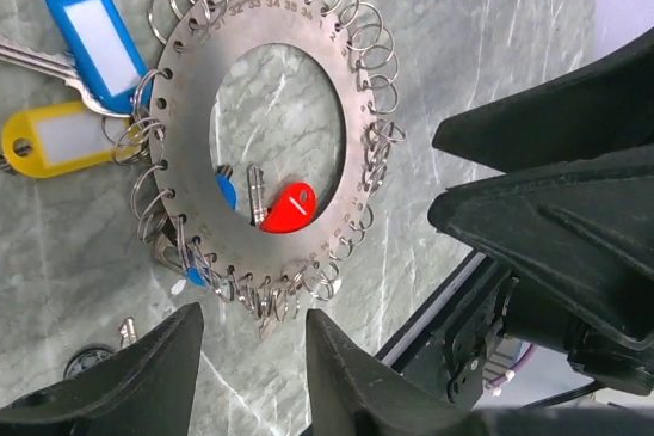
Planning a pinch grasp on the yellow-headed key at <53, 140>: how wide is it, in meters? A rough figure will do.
Approx. 0.02 meters.
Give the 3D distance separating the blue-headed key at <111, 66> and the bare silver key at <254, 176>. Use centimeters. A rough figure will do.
Approx. 8 centimeters.
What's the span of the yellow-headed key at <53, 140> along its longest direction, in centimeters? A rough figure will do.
Approx. 4 centimeters.
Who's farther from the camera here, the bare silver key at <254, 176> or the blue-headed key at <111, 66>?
The bare silver key.
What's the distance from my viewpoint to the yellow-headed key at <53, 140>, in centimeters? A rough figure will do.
Approx. 16 centimeters.
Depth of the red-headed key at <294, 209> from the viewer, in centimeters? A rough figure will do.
Approx. 23 centimeters.
